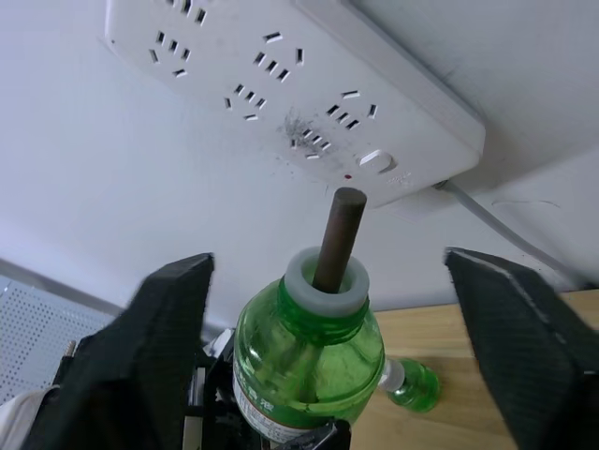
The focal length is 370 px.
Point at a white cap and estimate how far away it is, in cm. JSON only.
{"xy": [302, 295], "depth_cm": 10.0}
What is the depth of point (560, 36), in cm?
15.7
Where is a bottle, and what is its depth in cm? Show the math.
Position in the image: (413, 386)
Edges: (401, 405), (419, 362)
Size in pixels = √((419 - 401)² + (405 - 362)²) = 47 px
Real size ≈ 4.2 cm
Distance from the camera = focal length · real size / size in pixels = 370 · 4.2 / 47 = 33.1 cm
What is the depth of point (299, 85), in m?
0.185
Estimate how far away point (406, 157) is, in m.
0.210
